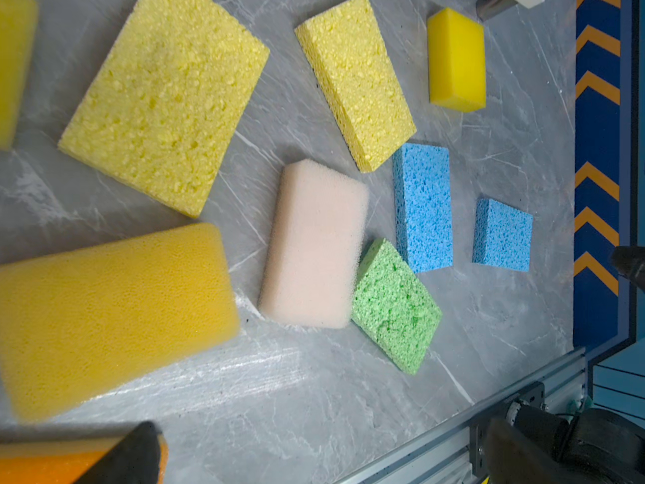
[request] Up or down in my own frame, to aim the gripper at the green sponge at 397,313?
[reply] down
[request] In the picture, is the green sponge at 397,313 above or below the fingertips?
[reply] above
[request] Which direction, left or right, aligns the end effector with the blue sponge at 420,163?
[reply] right
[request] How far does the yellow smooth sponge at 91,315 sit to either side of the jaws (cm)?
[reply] left by 11.5 centimetres
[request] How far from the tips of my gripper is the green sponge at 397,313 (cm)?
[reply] approx. 23.1 centimetres
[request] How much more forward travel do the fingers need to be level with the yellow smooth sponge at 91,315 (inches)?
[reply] approx. 3.0 inches
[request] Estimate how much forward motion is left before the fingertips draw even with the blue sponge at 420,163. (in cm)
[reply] approx. 27.8 centimetres
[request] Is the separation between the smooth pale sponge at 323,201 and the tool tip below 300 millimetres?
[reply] yes
